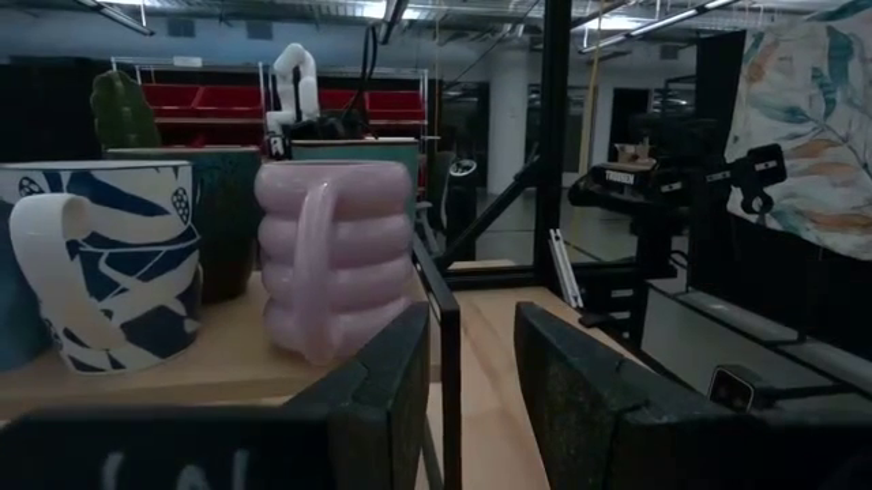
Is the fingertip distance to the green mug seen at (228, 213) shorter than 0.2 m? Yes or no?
No
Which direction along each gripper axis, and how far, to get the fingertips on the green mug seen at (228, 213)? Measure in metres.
Left by 0.158 m / down by 0.025 m / forward by 0.200 m
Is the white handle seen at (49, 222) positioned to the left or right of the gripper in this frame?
Left
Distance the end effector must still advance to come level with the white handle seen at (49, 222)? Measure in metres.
Roughly 0.074 m
